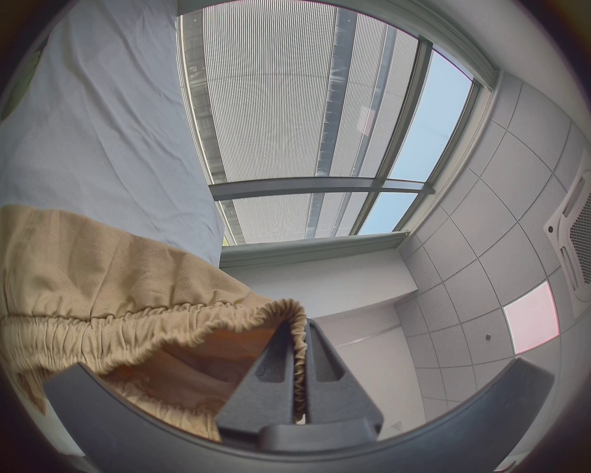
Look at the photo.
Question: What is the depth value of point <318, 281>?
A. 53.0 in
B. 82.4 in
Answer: B

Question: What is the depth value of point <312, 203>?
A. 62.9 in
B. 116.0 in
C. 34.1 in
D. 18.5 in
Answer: A

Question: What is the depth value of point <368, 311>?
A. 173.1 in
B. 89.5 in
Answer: B

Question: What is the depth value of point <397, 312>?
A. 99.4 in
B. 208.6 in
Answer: A

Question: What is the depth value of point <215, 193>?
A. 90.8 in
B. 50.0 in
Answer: B

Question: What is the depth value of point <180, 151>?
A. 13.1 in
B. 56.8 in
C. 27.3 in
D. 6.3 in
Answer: C

